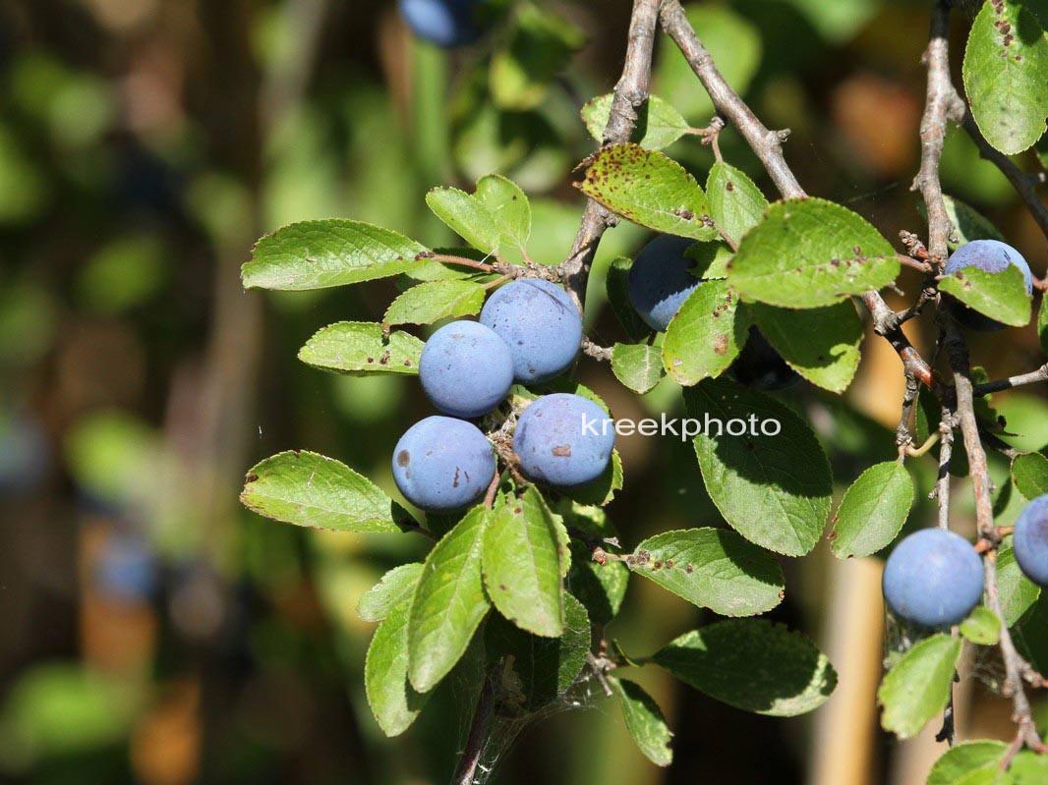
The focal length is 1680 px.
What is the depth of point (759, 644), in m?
0.244
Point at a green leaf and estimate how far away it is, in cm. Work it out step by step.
Location: (447, 601)
Edges: (421, 692), (477, 505)
Span in the image = √((477 - 421)² + (692 - 505)²) = 195 px
Real span ≈ 2.4 cm
Depth = focal length · real span / span in the image = 1680 · 2.4 / 195 = 20.7 cm
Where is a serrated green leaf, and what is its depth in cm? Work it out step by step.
Location: (329, 256)
Edges: (244, 266), (427, 249)
Span in the image = √((427 - 244)² + (266 - 249)²) = 184 px
Real span ≈ 2.5 cm
Depth = focal length · real span / span in the image = 1680 · 2.5 / 184 = 22.8 cm
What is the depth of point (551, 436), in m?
0.211
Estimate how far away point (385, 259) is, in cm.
23.2
